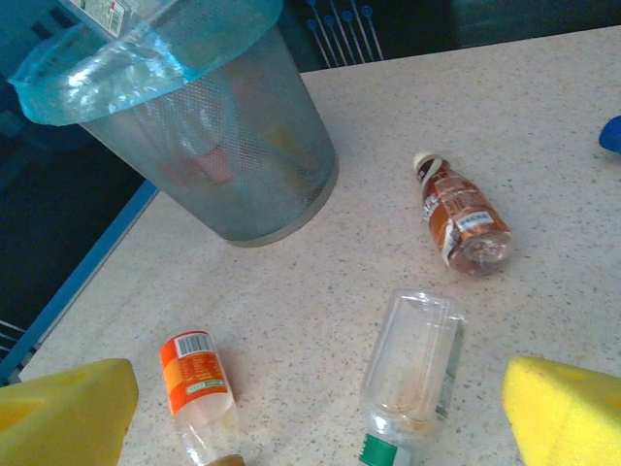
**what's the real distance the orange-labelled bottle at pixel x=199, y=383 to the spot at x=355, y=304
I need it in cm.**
Somewhere around 17.0 cm.

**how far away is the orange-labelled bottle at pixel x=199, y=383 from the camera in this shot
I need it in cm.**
Roughly 35.6 cm.

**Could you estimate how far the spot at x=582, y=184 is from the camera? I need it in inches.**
Roughly 14.1 in.

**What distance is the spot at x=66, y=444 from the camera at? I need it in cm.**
It's about 6.9 cm away.

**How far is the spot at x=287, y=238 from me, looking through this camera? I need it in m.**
Somewhere near 0.496 m.

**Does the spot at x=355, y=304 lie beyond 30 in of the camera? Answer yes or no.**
No.

